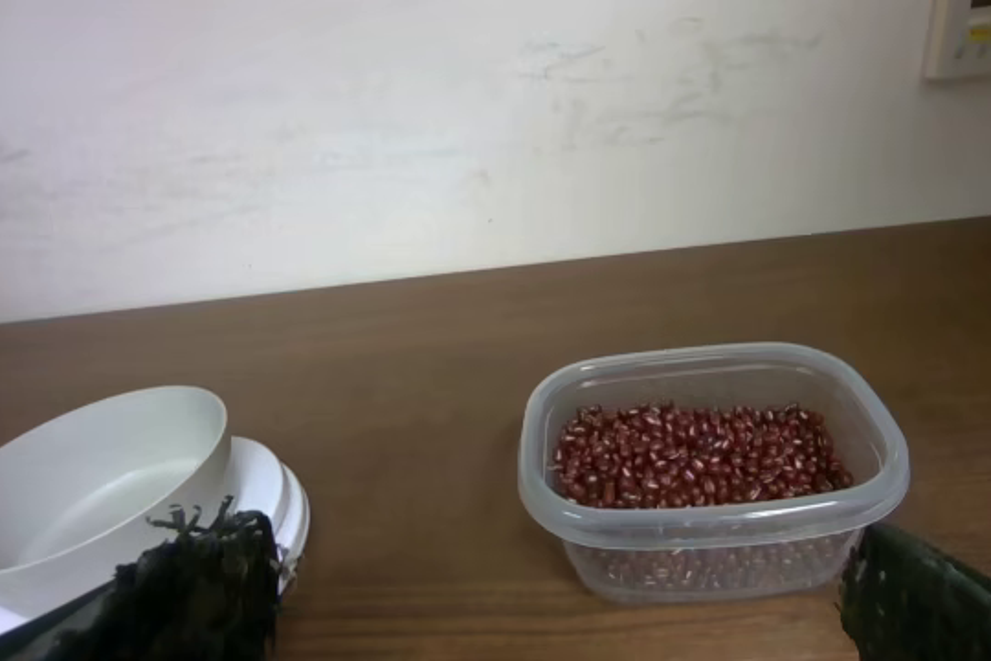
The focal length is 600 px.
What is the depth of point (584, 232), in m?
0.61
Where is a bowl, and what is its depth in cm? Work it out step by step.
Pixel: (753, 549)
Edges: (521, 489), (906, 457)
Apparent size = √((906 − 521)² + (489 − 457)²) = 386 px
Actual size ≈ 15.5 cm
Distance = focal length × actual size / apparent size = 600 × 15.5 / 386 = 24.1 cm
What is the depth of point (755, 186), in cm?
59.4
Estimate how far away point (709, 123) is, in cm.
56.4
